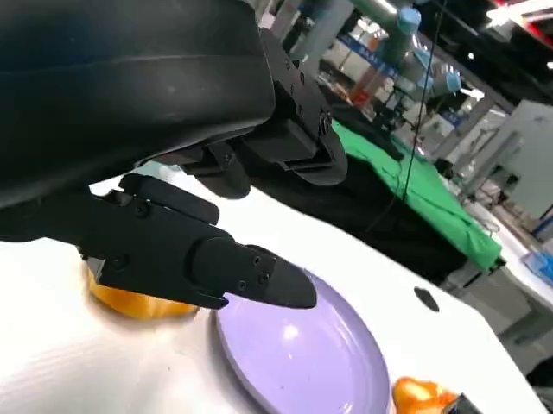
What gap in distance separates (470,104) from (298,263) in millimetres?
5822

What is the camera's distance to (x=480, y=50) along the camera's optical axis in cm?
445.9

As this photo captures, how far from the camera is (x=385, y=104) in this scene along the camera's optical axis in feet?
3.830

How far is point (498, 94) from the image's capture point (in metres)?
4.834

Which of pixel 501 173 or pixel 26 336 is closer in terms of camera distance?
pixel 26 336

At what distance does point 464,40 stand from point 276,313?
17.768ft

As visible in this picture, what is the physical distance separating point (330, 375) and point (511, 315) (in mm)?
2916

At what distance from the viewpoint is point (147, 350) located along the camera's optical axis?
255mm

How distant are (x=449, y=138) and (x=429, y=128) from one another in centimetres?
46.2

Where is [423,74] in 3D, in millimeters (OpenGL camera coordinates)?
(457, 431, -1084)

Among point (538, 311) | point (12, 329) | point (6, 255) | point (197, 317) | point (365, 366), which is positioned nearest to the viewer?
point (12, 329)

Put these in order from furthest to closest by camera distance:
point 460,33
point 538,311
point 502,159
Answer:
1. point 460,33
2. point 502,159
3. point 538,311

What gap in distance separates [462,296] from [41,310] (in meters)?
0.967

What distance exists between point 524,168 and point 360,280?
3.191 feet

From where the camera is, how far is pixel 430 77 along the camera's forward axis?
1152 mm

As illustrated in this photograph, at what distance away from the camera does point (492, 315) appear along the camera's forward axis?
2587 millimetres

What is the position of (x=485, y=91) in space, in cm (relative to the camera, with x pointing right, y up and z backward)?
(302.0, 173.5, -498.5)

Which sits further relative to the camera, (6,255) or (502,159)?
(502,159)

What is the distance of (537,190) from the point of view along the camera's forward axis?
1086mm

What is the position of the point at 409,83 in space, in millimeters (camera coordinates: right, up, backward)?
(420, 410, -1102)

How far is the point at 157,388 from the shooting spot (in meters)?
0.237

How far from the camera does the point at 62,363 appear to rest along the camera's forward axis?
217 millimetres

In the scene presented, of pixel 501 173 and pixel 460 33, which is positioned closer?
pixel 501 173
